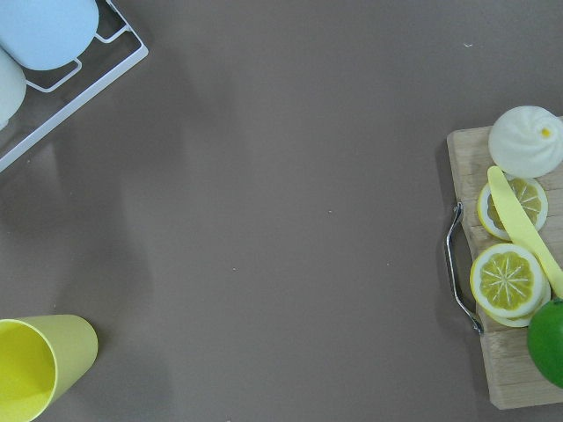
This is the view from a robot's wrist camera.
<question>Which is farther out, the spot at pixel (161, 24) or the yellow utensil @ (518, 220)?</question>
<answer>the spot at pixel (161, 24)</answer>
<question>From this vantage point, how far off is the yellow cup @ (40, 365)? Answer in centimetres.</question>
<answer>35 centimeters</answer>
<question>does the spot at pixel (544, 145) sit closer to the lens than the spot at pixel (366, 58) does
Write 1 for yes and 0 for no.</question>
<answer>1</answer>
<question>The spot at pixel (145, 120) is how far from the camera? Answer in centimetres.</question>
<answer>38 centimeters</answer>
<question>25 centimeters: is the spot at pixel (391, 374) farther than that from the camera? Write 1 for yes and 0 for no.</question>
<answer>1</answer>
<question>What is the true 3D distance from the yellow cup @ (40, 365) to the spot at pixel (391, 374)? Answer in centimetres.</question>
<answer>30 centimeters</answer>
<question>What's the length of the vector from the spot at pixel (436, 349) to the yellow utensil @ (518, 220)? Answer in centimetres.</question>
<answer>13 centimeters</answer>
